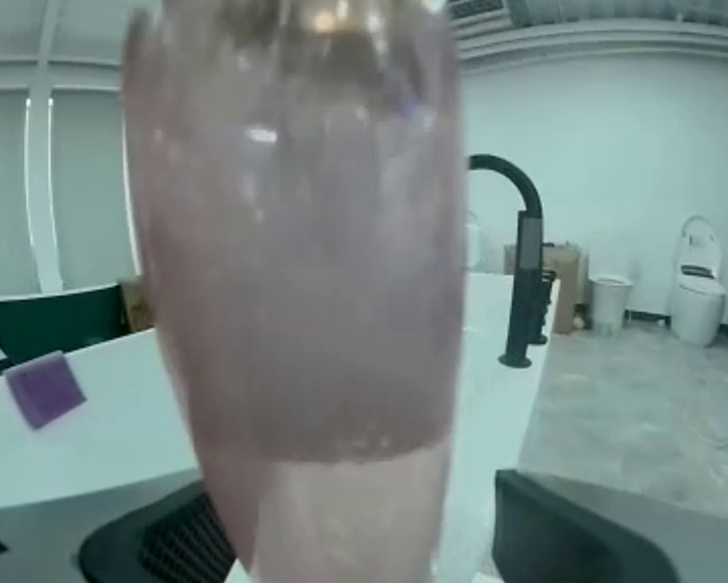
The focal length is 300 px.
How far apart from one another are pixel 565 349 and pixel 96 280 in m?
4.085

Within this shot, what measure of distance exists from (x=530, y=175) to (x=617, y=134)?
35.58 inches

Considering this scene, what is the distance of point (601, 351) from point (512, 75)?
8.812ft

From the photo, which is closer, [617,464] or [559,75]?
[617,464]

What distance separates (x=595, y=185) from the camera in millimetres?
2375

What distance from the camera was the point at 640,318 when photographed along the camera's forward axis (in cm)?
228.6

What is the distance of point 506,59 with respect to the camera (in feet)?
8.382

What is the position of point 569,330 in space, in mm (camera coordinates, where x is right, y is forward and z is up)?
(1590, 2100, -275)

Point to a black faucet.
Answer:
[518, 282]

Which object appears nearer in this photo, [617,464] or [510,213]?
[617,464]

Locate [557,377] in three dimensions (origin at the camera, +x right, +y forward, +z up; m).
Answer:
(1.124, 1.556, -0.477)

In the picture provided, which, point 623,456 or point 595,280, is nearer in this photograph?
point 623,456

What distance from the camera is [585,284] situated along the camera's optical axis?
2.501m

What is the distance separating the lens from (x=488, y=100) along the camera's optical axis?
278.8 centimetres

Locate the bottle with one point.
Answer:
(312, 322)

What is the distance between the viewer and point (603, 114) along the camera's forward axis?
7.222ft

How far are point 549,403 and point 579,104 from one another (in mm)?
2732

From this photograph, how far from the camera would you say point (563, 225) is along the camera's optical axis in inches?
102.80

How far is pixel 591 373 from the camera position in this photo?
1547 millimetres
